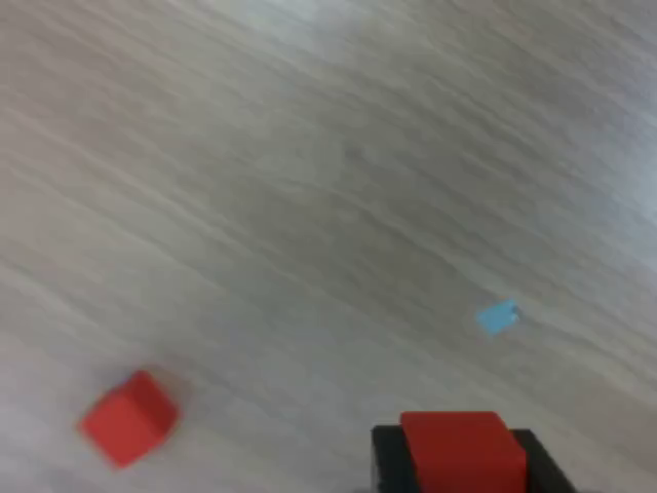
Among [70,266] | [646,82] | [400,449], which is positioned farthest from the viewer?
[70,266]

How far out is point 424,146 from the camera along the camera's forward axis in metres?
0.240

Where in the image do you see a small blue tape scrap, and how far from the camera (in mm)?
(497, 317), 255 mm

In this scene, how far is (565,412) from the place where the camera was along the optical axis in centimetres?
26.3

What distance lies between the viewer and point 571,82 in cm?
23.2

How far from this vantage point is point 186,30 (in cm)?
23.3

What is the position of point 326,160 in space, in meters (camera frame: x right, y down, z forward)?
(0.000, -0.034, 0.243)

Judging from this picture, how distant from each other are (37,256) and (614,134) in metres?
0.230

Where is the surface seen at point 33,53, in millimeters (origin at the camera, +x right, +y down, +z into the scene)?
(-110, -73, 238)

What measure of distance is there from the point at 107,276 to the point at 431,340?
0.135 m

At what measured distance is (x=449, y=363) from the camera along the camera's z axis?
0.260 metres

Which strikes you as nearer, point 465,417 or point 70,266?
point 465,417

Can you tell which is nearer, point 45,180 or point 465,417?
point 465,417

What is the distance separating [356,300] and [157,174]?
9.4cm

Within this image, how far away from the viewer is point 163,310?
0.854 feet

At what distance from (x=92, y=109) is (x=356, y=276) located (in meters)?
0.121

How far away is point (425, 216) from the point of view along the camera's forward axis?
246mm

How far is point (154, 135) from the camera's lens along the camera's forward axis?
0.243 m
